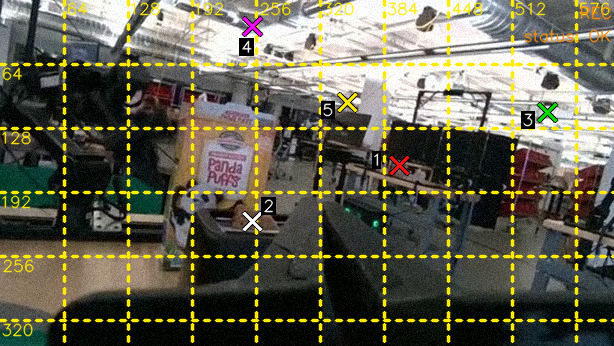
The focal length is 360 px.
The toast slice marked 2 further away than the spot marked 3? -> No.
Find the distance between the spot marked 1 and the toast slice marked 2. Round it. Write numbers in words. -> Three hundred twenty-eight centimetres.
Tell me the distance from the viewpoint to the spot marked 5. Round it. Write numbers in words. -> Five hundred forty centimetres.
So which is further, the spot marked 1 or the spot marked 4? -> The spot marked 4.
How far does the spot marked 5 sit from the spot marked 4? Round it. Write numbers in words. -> One hundred seventy-six centimetres.
